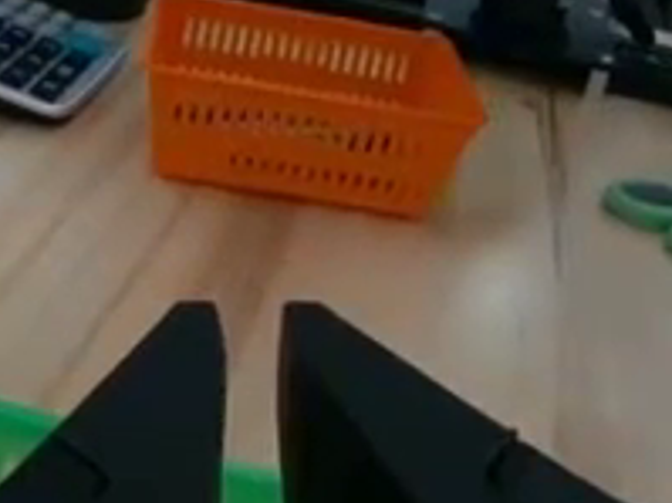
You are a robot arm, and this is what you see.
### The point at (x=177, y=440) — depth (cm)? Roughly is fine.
roughly 7cm

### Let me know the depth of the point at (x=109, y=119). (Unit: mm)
roughly 532mm

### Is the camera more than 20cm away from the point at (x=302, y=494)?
no

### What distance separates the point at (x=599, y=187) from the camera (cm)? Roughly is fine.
roughly 59cm

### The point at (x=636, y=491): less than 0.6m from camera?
yes

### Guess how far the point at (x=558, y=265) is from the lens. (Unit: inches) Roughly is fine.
roughly 20in

